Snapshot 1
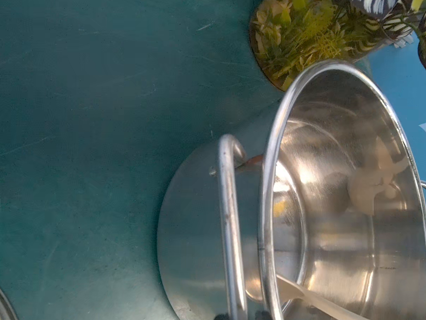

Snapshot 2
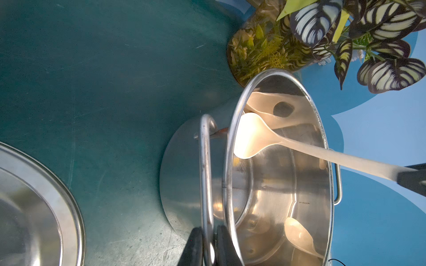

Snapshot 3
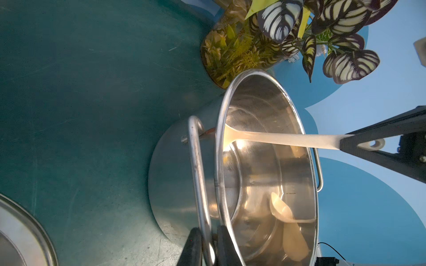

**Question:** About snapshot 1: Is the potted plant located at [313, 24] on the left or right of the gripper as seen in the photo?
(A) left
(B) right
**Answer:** (B)

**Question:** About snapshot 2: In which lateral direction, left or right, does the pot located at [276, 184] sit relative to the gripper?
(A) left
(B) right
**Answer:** (B)

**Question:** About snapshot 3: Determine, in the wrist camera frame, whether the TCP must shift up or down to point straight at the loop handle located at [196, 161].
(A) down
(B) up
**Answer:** (B)

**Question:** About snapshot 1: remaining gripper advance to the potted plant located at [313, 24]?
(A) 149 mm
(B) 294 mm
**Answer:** (B)

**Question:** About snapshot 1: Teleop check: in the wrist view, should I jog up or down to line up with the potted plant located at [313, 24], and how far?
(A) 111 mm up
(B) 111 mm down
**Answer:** (A)

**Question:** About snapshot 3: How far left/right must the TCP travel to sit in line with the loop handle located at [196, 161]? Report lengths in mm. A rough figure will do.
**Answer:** 11 mm left

